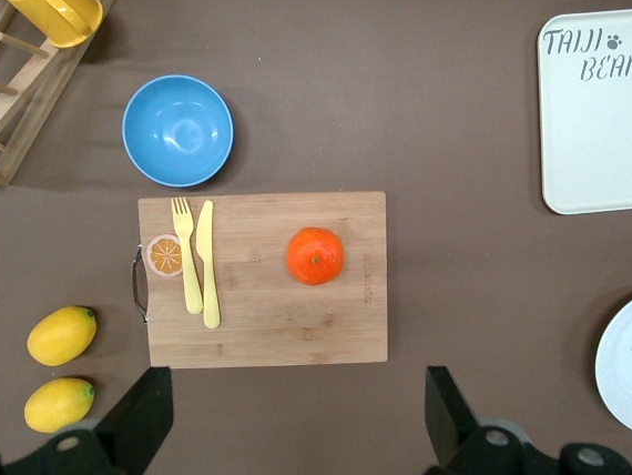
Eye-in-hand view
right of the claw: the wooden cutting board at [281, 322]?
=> No
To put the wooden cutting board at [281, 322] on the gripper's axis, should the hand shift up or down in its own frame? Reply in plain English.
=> Go down.
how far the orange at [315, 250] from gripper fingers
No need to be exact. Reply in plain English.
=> I'd put it at 36 centimetres.
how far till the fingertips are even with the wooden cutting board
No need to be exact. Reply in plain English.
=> 41 centimetres or so.
